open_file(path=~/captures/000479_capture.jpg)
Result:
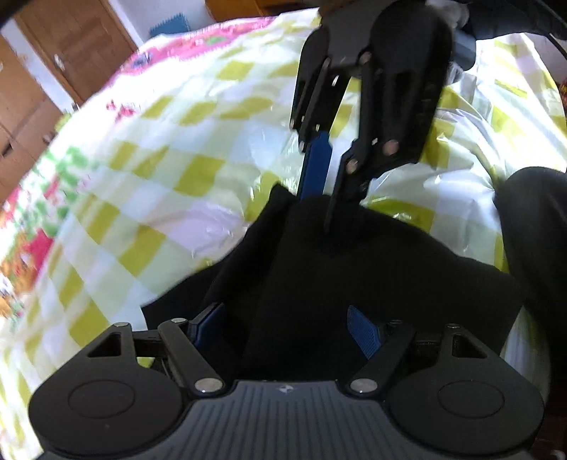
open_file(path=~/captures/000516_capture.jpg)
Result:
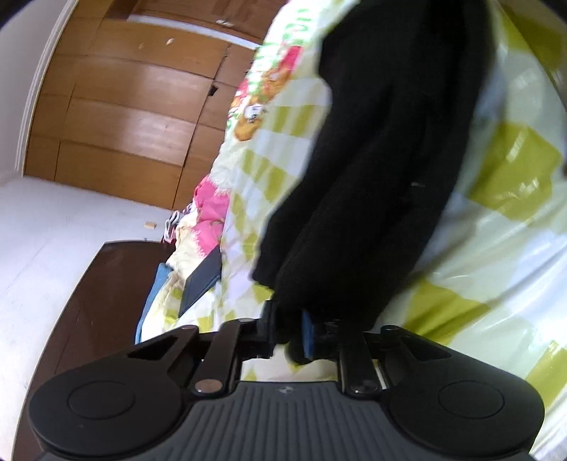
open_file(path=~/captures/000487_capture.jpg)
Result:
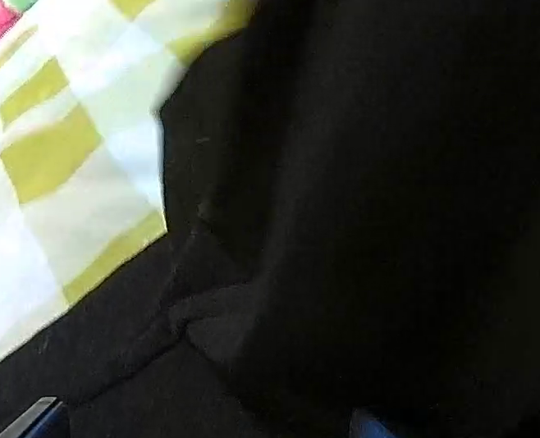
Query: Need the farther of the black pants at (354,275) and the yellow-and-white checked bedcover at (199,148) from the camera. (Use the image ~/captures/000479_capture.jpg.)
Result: yellow-and-white checked bedcover
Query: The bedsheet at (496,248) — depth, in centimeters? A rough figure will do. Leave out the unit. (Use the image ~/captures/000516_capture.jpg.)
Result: 12
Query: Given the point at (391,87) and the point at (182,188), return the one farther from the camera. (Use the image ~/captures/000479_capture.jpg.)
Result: point at (182,188)
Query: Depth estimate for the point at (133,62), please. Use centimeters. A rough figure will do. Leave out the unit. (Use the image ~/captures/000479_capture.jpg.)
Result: 79
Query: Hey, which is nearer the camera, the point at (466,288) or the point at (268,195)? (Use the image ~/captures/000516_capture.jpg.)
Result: point at (466,288)
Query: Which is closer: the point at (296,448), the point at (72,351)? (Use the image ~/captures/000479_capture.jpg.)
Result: point at (296,448)
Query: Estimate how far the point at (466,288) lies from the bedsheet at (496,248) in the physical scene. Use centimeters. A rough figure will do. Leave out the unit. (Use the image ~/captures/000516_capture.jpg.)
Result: 3
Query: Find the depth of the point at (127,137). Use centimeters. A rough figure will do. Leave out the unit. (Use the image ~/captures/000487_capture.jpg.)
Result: 28
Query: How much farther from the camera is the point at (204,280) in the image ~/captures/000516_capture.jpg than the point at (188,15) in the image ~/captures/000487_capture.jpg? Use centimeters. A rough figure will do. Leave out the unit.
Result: 31
